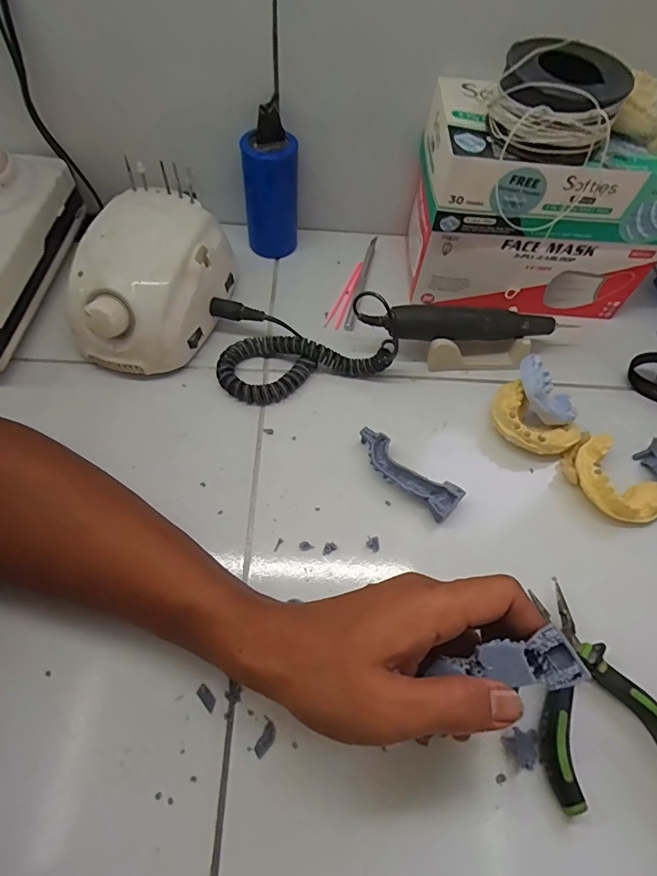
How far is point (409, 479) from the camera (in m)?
0.345
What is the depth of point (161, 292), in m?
0.344
